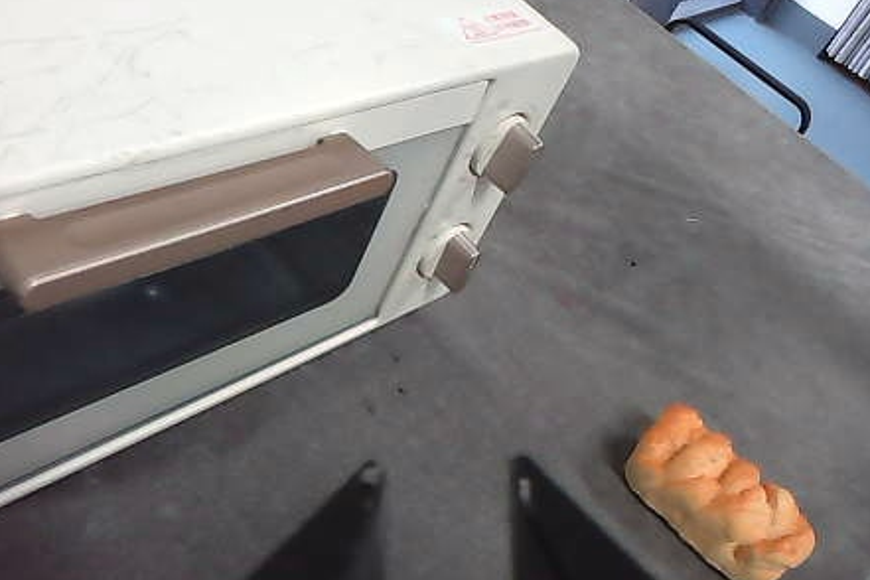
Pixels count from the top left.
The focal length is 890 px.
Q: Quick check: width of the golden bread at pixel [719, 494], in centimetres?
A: Maybe 5.8 centimetres.
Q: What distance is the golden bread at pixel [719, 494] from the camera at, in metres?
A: I'd say 0.485 metres.
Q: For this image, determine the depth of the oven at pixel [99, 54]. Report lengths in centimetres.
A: Approximately 28.7 centimetres.
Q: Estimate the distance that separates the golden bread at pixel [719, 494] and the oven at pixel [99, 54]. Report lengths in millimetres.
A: About 376 millimetres, straight-line.
